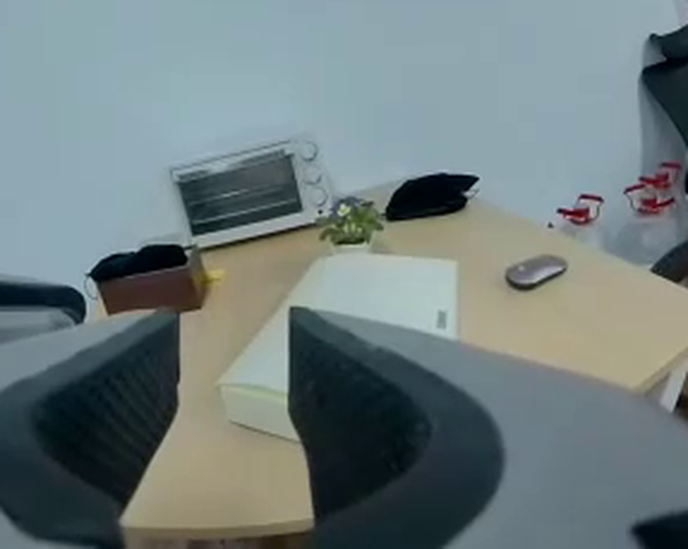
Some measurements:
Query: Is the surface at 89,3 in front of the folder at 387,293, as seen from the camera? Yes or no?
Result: no
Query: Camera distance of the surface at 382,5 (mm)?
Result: 1009
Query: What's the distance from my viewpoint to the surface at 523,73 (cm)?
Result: 124.4
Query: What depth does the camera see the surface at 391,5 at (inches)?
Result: 40.1
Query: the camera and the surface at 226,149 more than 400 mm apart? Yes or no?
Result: yes
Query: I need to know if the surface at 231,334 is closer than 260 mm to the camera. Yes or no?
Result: no
